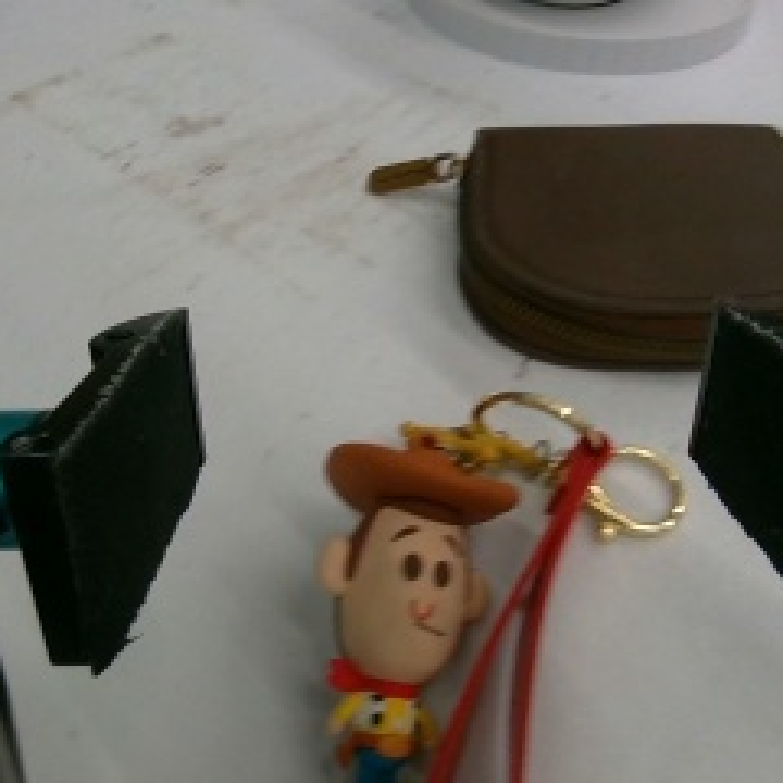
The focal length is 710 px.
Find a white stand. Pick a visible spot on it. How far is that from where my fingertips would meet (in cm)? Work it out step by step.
Where the fingertips would meet: pixel (446, 432), depth ≈ 11.2 cm
White stand: pixel (634, 37), depth ≈ 28.9 cm
Ahead = object depth - fingertip depth = 28.9 - 11.2 = 17.7 cm
Right of the fingertips ≈ 9.1 cm
Down from the fingertips ≈ -15.1 cm
Total distance = sqrt(ahead^2 + right^2 + down^2) = sqrt(17.7^2 + 9.1^2 + (-15.1)^2) = 25.0 cm
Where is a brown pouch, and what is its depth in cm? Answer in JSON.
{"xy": [634, 223], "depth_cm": 19.0}
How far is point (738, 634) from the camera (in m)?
0.147
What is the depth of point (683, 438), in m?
0.179
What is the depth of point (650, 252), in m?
0.183
